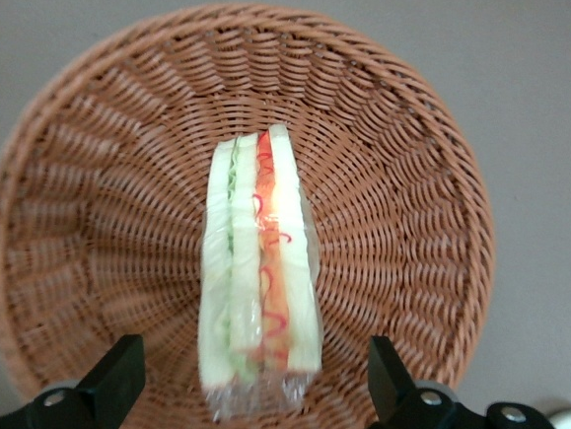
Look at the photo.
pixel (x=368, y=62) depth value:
21.3 cm
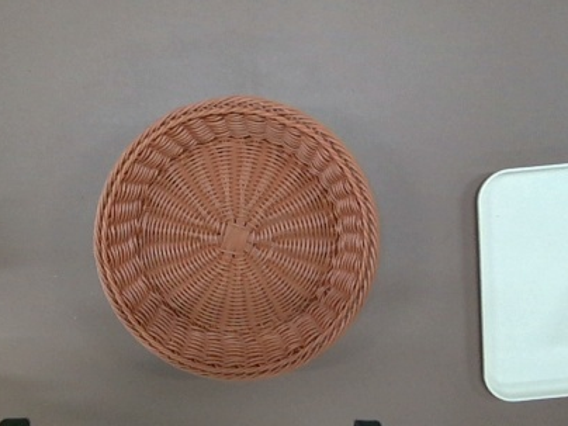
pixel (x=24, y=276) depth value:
60.3 cm
